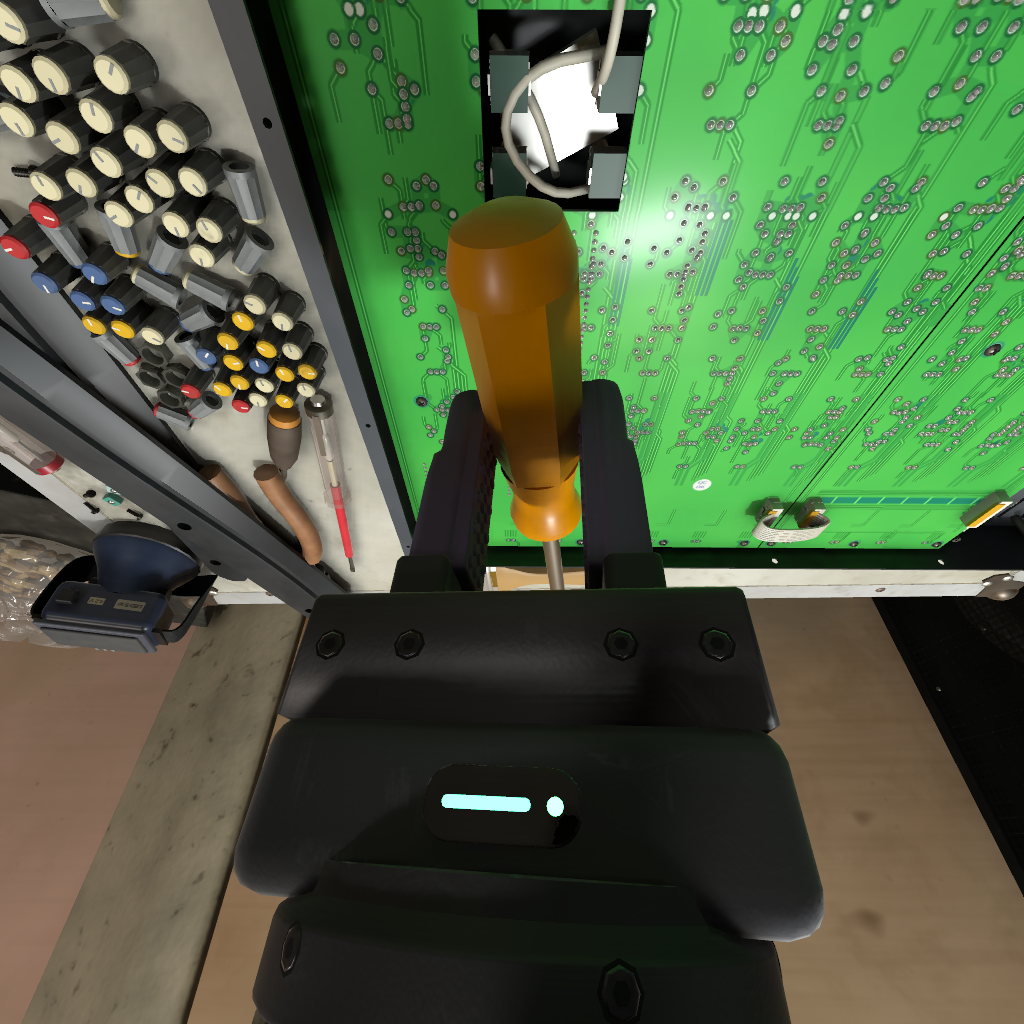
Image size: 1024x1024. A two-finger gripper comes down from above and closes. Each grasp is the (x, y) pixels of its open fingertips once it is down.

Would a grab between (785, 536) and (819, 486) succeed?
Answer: Yes

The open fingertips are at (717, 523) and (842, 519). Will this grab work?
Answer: Yes

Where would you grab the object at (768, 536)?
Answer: [[712, 517], [856, 512]]

